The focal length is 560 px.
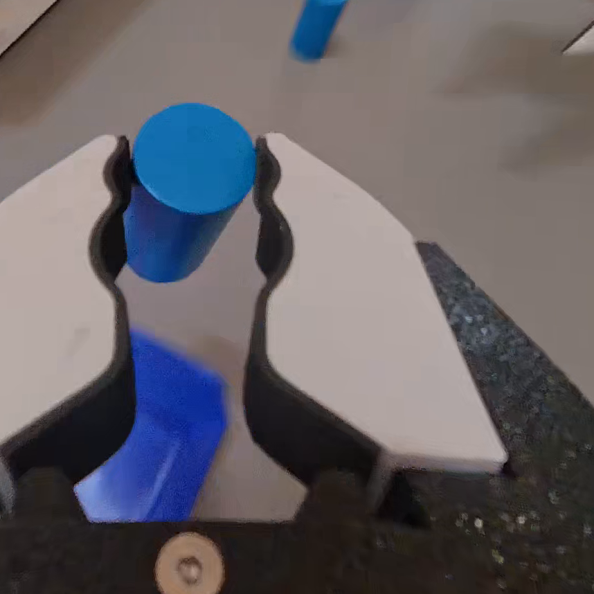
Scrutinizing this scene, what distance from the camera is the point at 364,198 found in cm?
10.5

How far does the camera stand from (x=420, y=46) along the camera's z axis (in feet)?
1.539

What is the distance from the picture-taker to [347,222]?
0.099 m

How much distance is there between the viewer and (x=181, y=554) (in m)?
0.056

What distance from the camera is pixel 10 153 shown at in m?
0.342

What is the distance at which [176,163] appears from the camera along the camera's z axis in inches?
4.77

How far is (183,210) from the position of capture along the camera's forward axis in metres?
0.120
